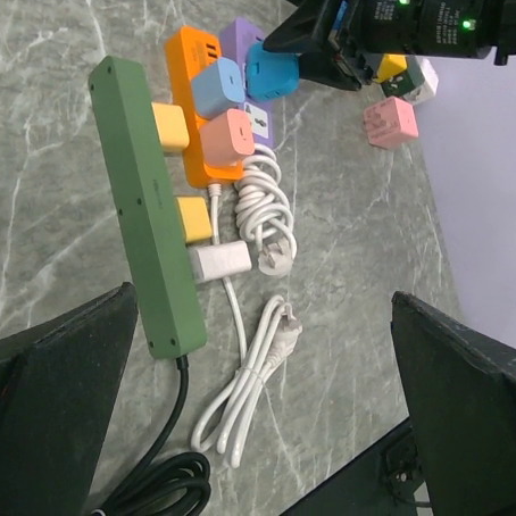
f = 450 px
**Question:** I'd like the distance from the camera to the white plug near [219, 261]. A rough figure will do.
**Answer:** 38 centimeters from the camera.

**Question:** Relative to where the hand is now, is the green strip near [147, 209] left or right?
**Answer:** I'd say left.

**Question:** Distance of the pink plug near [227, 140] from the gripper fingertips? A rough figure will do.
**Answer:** The gap is 27 centimeters.

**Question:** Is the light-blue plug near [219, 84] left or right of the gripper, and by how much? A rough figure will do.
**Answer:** Approximately 5 centimeters to the left.

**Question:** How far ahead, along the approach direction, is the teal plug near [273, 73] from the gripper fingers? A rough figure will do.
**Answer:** Looks like 35 centimeters.

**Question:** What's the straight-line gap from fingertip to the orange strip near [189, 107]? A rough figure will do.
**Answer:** roughly 33 centimeters

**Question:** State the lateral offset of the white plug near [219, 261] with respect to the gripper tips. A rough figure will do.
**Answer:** About 5 centimeters to the left, I think.

